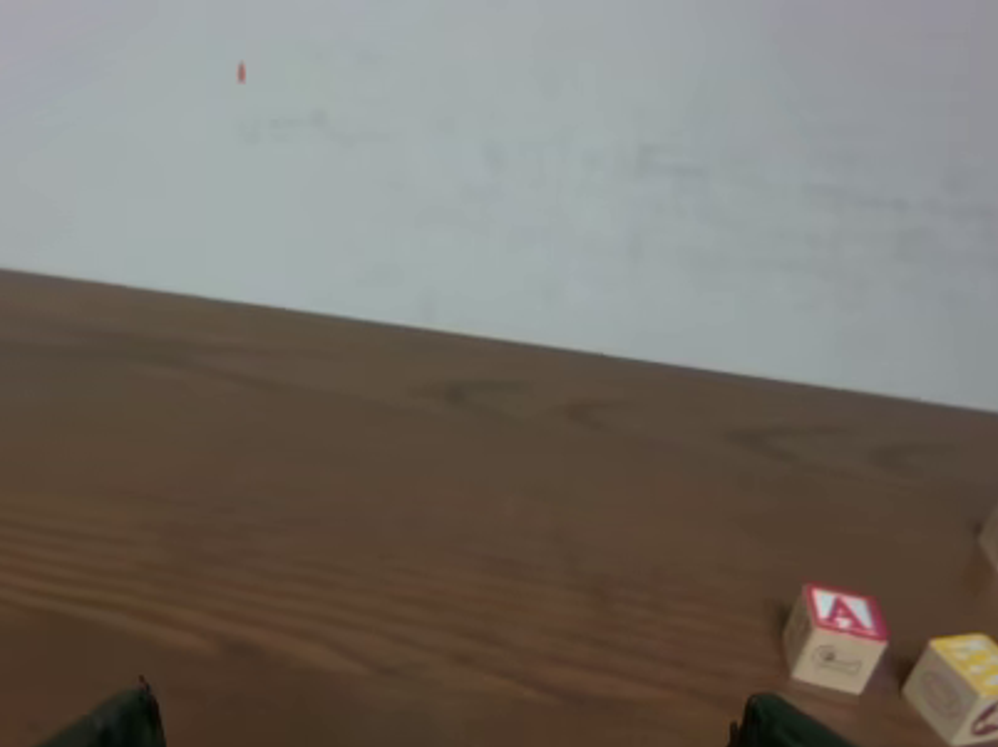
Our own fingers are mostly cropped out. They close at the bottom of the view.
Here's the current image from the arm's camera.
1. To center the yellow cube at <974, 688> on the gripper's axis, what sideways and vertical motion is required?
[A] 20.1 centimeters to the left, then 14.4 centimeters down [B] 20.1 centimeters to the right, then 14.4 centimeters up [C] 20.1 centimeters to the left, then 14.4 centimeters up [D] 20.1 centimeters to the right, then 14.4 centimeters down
[D] 20.1 centimeters to the right, then 14.4 centimeters down
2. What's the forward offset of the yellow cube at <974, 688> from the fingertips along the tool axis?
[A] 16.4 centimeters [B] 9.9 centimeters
[A] 16.4 centimeters
